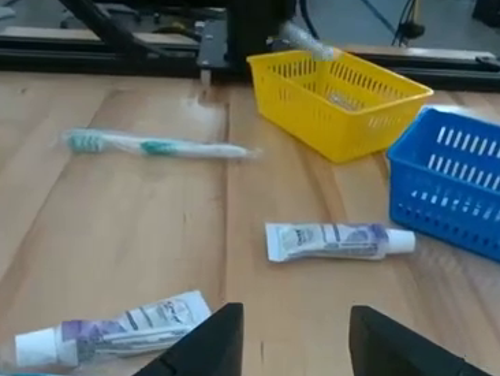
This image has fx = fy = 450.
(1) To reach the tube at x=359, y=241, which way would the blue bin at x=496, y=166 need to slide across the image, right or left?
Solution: left
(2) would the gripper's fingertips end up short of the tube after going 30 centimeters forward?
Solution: No
